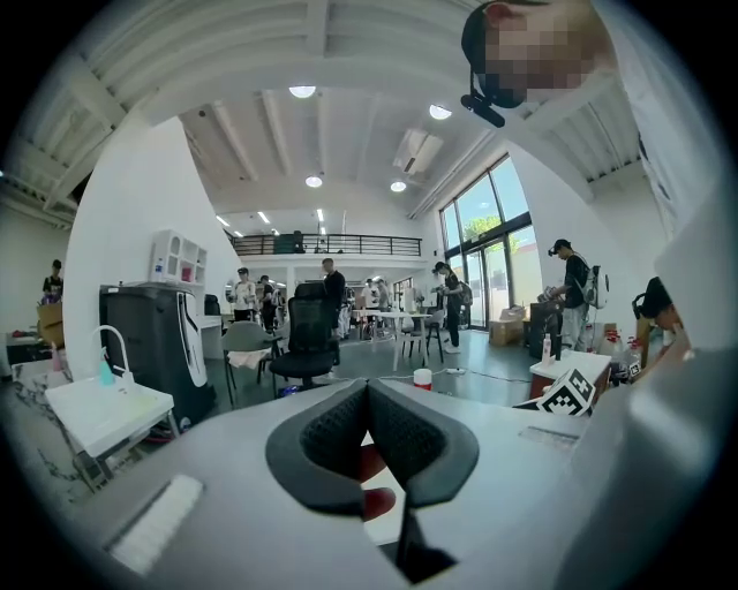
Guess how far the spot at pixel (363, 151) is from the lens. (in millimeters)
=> 4655 millimeters
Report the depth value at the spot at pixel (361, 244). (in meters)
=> 6.489 meters
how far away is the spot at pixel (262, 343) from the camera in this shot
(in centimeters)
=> 130.0 centimeters
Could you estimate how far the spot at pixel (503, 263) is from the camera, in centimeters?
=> 367.0 centimeters
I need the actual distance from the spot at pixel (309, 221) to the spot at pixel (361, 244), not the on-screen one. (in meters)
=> 2.568 meters
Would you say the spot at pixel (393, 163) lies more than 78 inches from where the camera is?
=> yes
